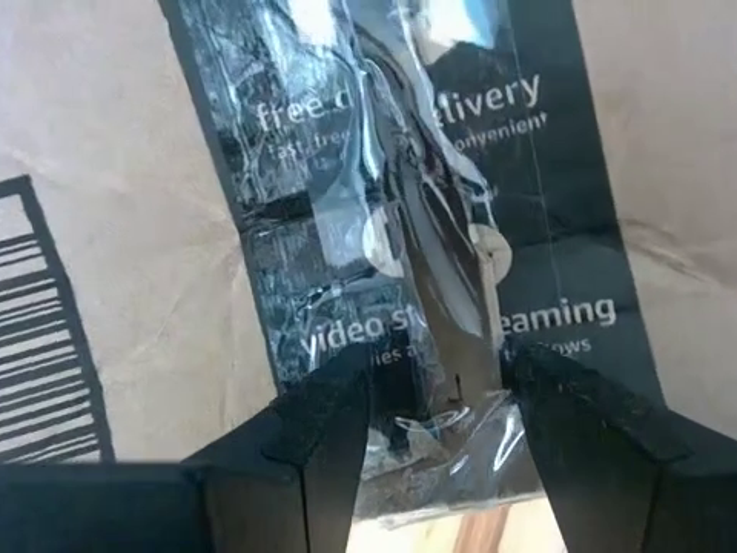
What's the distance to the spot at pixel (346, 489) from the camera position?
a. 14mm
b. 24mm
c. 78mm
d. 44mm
c. 78mm

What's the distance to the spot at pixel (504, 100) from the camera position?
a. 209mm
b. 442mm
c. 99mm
c. 99mm

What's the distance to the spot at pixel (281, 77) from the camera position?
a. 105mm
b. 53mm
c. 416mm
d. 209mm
a. 105mm

